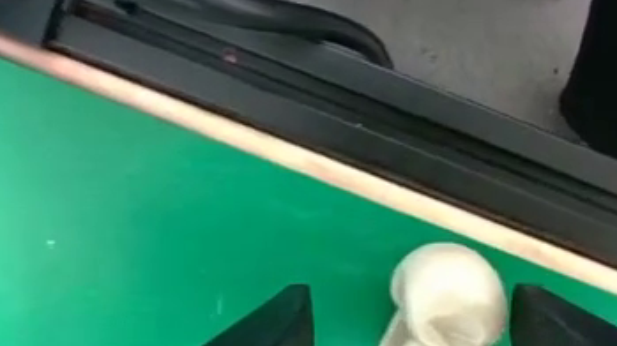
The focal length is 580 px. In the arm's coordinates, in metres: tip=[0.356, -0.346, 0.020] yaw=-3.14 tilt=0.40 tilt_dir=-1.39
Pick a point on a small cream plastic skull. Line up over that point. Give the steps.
Small cream plastic skull: pixel (446, 316)
Spot straight below the gripper: (412, 313)
Error right in the picture ~ 0.005 m
Error up in the picture ~ 0.001 m
Picture right, in the arm's axes = (cos(yaw), sin(yaw)) = (cos(-3.14), sin(-3.14)) = (-1.000, -0.002)
Picture up, in the arm's axes = (-sin(yaw), cos(yaw)) = (0.002, -1.000)
Move = error right * picture right + error up * picture up = 0.005 * (-1.000, -0.002) + 0.001 * (0.002, -1.000) = (-0.005, -0.001) m
Target = tip + move = (0.356, -0.346) + (-0.005, -0.001) = (0.351, -0.347) m
Length of the move = sqrt((-0.005)**2 + (-0.001)**2) = 0.005 m
Lined up to begin with (within 0.02 m)? 0.005 < 0.02, so yes
